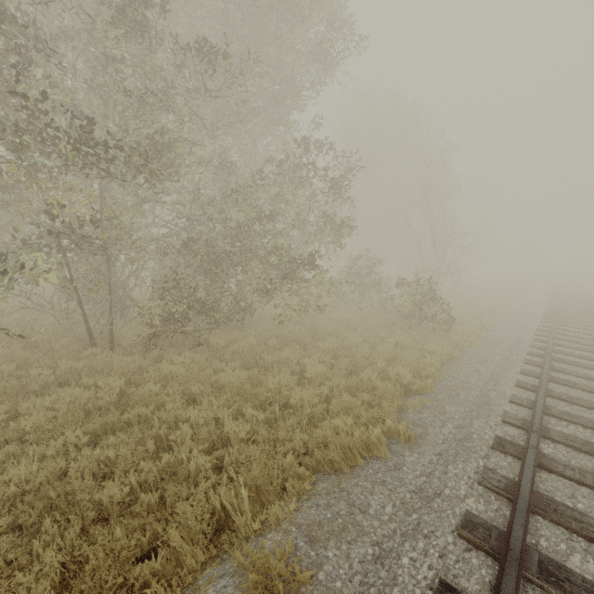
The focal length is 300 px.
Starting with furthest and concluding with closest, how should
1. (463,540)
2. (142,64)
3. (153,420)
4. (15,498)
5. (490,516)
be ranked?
(142,64)
(153,420)
(15,498)
(490,516)
(463,540)

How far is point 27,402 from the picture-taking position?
238 inches

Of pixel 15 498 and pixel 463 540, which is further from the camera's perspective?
pixel 15 498

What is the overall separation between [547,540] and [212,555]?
3686mm

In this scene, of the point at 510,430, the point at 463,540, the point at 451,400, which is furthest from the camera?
the point at 451,400

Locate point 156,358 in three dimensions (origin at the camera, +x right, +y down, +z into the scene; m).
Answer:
(-4.06, 1.78, 8.58)

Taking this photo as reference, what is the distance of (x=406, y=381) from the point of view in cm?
733

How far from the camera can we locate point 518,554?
283cm

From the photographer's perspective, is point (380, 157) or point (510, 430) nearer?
point (510, 430)

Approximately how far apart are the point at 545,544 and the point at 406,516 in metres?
1.40

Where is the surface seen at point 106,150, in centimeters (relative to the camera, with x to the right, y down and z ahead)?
(-360, -276, 561)

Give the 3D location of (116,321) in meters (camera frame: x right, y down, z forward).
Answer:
(-6.79, 0.92, 11.16)

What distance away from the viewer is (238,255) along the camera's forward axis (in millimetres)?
11625

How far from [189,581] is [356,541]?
1795 millimetres

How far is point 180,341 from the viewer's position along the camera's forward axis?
9266 millimetres

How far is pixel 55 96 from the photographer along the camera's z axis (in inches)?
270

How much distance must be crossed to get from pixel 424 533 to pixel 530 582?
932mm

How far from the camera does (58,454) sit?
4.95 metres

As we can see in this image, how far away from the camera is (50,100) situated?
5.40m

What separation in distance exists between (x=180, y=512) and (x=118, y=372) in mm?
4295

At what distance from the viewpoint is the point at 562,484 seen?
4031mm

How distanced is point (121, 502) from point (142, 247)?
6.59m

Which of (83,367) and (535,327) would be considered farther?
(535,327)
